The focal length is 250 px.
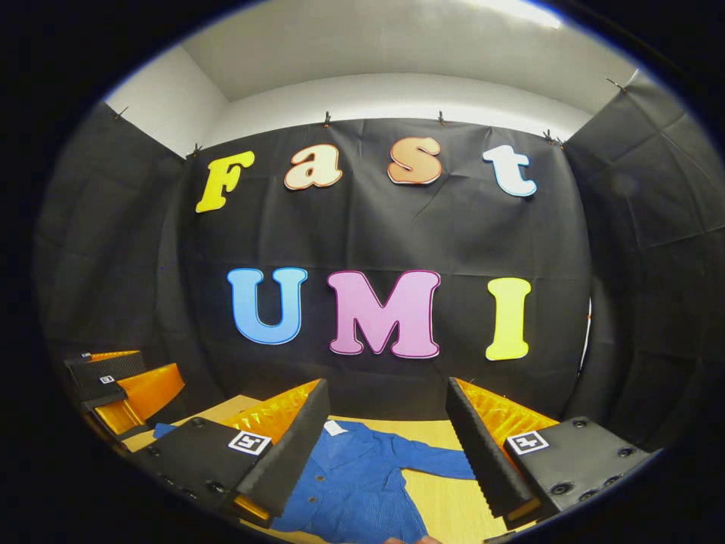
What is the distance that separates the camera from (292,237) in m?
0.87

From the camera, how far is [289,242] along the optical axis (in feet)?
2.85

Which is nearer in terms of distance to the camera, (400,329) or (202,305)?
(400,329)

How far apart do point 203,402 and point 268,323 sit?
56.2cm

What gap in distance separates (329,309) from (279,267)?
0.841 ft

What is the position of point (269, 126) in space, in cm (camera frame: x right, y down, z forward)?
(-50.7, -86.6, 100.5)

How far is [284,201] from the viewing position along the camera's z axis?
0.90 metres

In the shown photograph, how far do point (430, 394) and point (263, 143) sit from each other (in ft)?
4.65

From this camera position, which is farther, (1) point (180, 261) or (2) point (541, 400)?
(1) point (180, 261)

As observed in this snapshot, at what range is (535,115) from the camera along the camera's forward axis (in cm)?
86.3

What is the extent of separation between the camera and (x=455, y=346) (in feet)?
2.35

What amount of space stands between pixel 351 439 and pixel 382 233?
2.570 feet

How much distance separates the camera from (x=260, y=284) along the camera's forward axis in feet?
2.83

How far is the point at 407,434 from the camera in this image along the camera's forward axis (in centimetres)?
63.0

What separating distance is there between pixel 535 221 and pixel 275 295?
103.1 centimetres

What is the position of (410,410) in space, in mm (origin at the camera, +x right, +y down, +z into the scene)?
(162, 567, 733)

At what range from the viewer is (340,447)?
1.805 feet

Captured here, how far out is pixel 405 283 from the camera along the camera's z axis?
76.4cm

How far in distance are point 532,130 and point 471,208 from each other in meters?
0.78

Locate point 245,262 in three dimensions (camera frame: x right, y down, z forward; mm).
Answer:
(-457, -44, 874)
